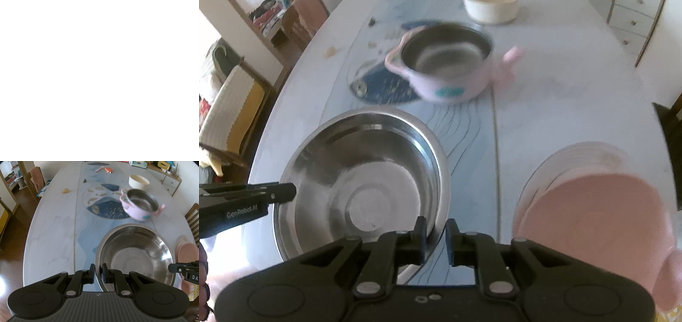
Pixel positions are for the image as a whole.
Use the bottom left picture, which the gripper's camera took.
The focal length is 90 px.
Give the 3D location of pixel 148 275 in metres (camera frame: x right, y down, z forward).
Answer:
(0.117, 0.074, 0.187)

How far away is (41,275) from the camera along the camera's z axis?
8.87 inches

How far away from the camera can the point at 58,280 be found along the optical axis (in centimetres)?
7.2

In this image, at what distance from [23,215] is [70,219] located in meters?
1.725

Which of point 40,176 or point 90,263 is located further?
point 40,176

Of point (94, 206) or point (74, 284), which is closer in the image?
point (74, 284)

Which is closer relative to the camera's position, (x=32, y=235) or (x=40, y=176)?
(x=32, y=235)

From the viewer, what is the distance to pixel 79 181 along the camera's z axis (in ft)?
1.370

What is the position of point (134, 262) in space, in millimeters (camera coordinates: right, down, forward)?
(82, 43, 199)

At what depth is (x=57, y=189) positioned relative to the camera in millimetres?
387

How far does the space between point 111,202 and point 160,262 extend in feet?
0.929

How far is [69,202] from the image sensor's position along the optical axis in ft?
1.125

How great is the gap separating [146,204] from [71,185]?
37.3 cm

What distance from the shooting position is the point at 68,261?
0.248 metres

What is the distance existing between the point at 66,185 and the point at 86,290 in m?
0.491

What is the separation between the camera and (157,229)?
302mm

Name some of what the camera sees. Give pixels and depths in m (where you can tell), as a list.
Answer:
- cream bowl [138,181]
- sideboard [170,181]
- large steel bowl [135,255]: 0.204 m
- oval table [52,235]: 0.279 m

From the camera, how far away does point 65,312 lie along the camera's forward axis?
0.131ft
